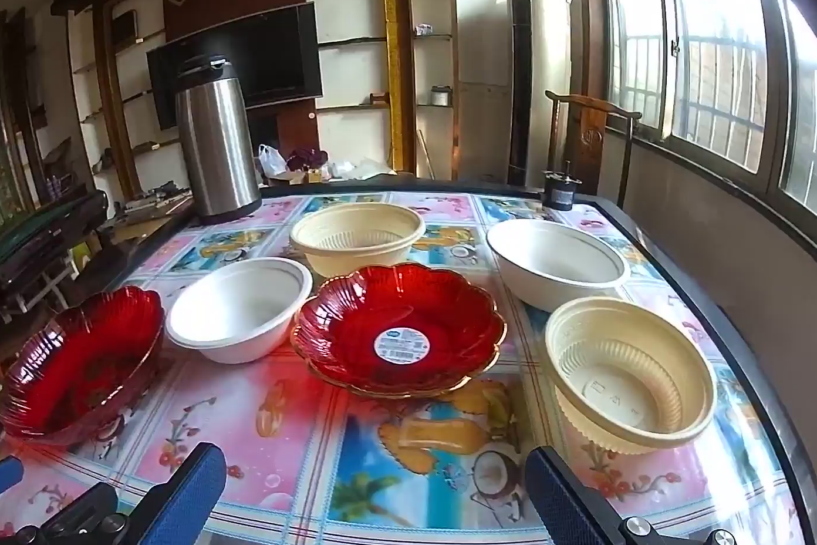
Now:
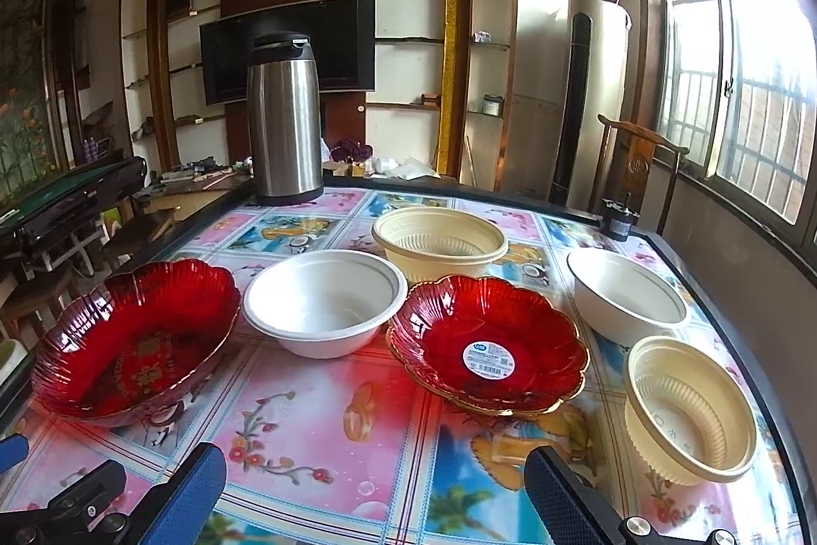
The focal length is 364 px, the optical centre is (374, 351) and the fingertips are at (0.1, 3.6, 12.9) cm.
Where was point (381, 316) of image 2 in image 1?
[281, 315]
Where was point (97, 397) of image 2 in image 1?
[53, 422]
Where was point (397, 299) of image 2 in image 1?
[299, 297]
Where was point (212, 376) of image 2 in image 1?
[148, 391]
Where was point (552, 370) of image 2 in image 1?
[465, 347]
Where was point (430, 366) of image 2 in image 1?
[334, 358]
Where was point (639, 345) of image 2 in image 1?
[563, 309]
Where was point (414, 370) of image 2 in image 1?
[313, 364]
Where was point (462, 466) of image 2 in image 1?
[368, 452]
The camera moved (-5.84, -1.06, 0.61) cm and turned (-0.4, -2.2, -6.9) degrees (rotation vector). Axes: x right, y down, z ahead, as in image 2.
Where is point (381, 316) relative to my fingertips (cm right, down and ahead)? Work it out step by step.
Match in image 1: (281, 315)
Lens distortion: small
Without the rotation = (281, 315) rotated by (0.4, 2.2, 6.9) degrees = (301, 303)
Parallax in x = 301 - 381 = -80 px
Pixels from centre = 301 - 374 = -73 px
Depth = (focal length * move right - pixels from centre * move ahead) / parallax = (364 * (-5.84) - (-73) * 0.61) / (-80) = (-2125.76 - (-44.53)) / (-80) = -2081.23 / (-80) = 26.0 cm
Right of the camera = (x - centre x) * depth / focal length = (381 - 374) * 26.0 / 364 = 0.5 cm
Down from the camera = (y - centre y) * depth / focal length = (316 - 351) * 26.0 / 364 = -2.5 cm
From the fingertips = (right, down, depth) - fingertips = (0.5, -2.5, 26.0) - (0.1, 3.6, 12.9) = (0.4, -6.1, 13.1) cm
If I closed now, would that point be between the fingertips? no
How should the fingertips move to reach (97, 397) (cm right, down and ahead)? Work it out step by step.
Match in image 1: (53, 422)
Lens distortion: too large to triangulate
Depth by eye ≈ 24.2 cm
Right of the camera ≈ -23.8 cm
Down from the camera ≈ 4.0 cm
From the fingertips = (right, down, depth) - fingertips = (-23.8, 4.0, 24.2) - (0.1, 3.6, 12.9) = (-23.9, 0.4, 11.3) cm
If I closed now, would that point be between the fingertips? no
